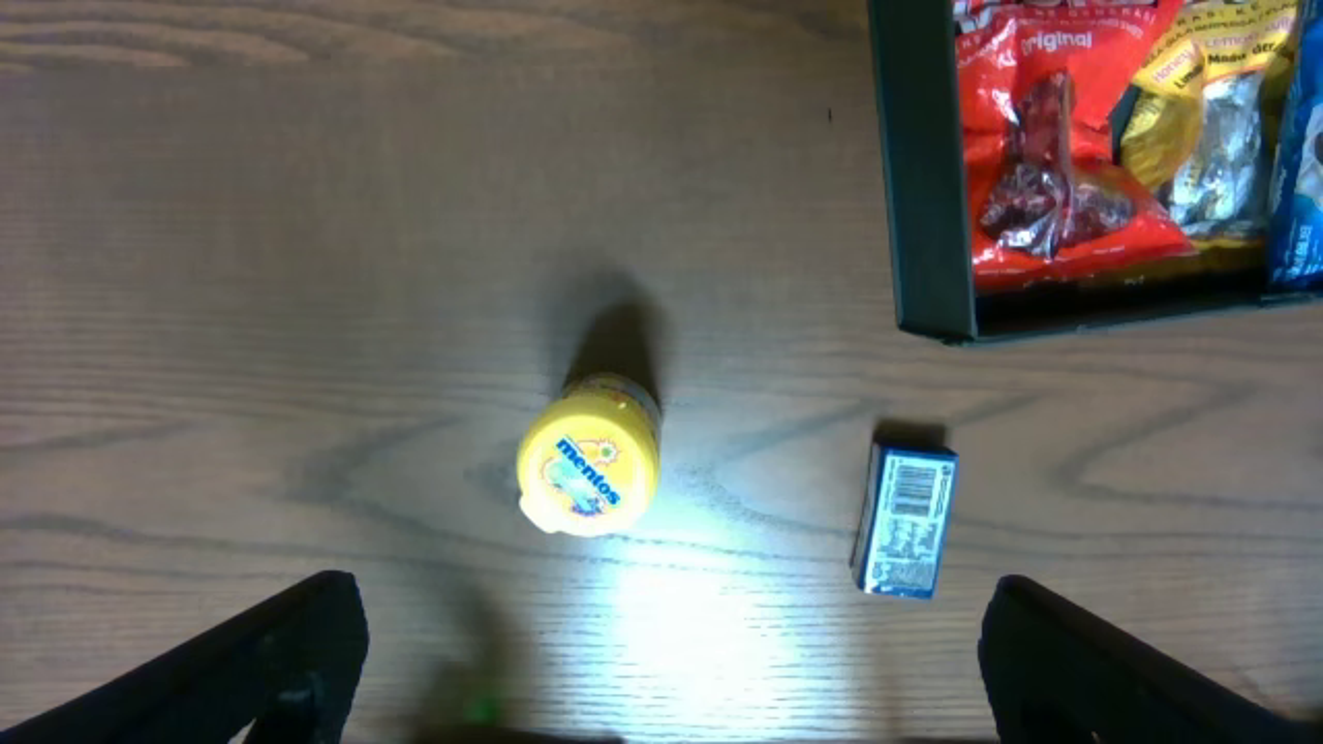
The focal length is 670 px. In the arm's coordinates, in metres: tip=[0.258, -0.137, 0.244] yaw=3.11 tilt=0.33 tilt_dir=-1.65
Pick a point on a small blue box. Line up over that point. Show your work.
Small blue box: at (912, 474)
Going straight down, the gripper lands at: (657, 375)
Gap right in the image ≈ 0.126 m
Gap up in the image ≈ -0.044 m
Image right, in the arm's axes = (cos(yaw), sin(yaw)) = (cos(3.11), sin(3.11)) = (-1.000, 0.032)
Image up, in the arm's axes = (-sin(yaw), cos(yaw)) = (-0.032, -1.000)
Move = gap right · image right + gap up · image up = 0.126 · (-1.000, 0.032) + (-0.044) · (-0.032, -1.000) = (-0.125, 0.048) m
New position = tip + move = (0.258, -0.137) + (-0.125, 0.048) = (0.133, -0.089) m
Distance to move = √((-0.125)² + 0.048²) = 0.134 m
Lined up before moving (within 0.02 m)? 0.134 ≥ 0.02, so no
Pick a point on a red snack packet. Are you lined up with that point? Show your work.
Red snack packet: at (1071, 224)
Going straight down, the gripper lands at: (657, 375)
Gap right in the image ≈ 0.175 m
Gap up in the image ≈ 0.075 m
Image right, in the arm's axes = (cos(yaw), sin(yaw)) = (cos(3.11), sin(3.11)) = (-1.000, 0.032)
Image up, in the arm's axes = (-sin(yaw), cos(yaw)) = (-0.032, -1.000)
Move = gap right · image right + gap up · image up = 0.175 · (-1.000, 0.032) + 0.075 · (-0.032, -1.000) = (-0.177, -0.069) m
New position = tip + move = (0.258, -0.137) + (-0.177, -0.069) = (0.081, -0.206) m
Distance to move = √((-0.177)² + (-0.069)²) = 0.190 m
Lined up (within 0.02 m)? 0.190 ≥ 0.02, so no
